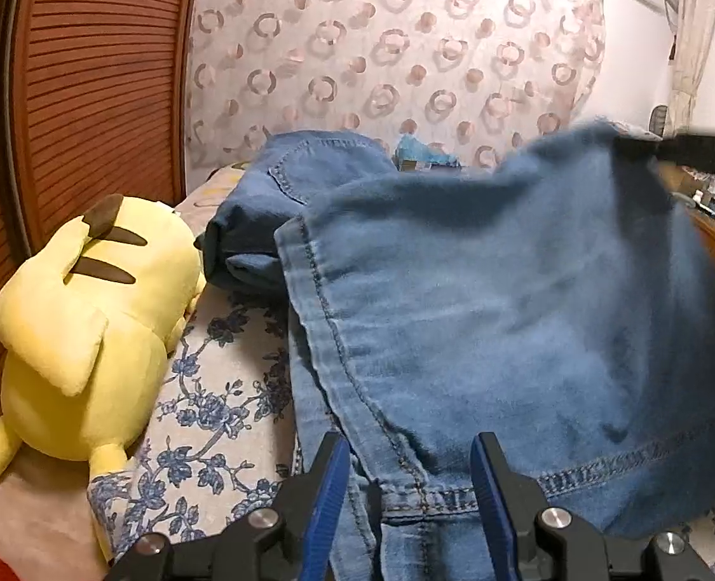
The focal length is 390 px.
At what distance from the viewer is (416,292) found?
0.667 feet

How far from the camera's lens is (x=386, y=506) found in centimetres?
12.3

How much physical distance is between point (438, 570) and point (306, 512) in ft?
0.212

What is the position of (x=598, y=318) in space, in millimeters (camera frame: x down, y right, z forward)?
(12, 132, 185)

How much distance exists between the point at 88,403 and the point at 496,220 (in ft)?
1.365

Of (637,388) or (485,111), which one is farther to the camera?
(485,111)

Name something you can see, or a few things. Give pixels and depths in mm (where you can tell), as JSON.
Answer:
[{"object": "yellow plush toy", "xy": [91, 329], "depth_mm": 344}, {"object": "blue-flowered white quilt", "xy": [225, 431], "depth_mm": 179}, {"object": "wooden slatted wardrobe", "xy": [34, 113]}]

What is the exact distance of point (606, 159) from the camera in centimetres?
21.4

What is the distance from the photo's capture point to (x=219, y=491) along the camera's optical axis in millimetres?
151

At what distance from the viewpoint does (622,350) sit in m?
0.171

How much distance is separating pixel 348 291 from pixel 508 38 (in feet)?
7.177

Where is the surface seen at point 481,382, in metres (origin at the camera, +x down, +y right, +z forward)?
(0.042, 0.057, 0.170)

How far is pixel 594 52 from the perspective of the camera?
5.415 feet

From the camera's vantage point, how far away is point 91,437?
0.328m

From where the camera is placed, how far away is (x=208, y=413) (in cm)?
18.6

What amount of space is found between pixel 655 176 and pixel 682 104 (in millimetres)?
2263

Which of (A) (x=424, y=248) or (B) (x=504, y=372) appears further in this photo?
(A) (x=424, y=248)

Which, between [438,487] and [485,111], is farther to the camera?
[485,111]
